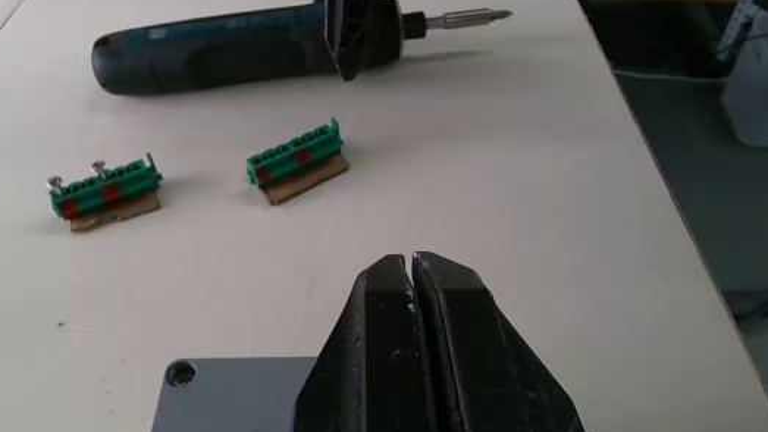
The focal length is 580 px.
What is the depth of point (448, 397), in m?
0.064
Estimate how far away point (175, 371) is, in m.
0.139
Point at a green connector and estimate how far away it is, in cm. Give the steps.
Location: (317, 144)
Edges: (248, 176), (339, 135)
Span in pixels = √((339 − 248)² + (176 − 135)²) = 100 px
Real span ≈ 4.7 cm
Depth = focal length × real span / span in pixels = 580 × 4.7 / 100 = 27.3 cm
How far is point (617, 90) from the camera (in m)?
0.306
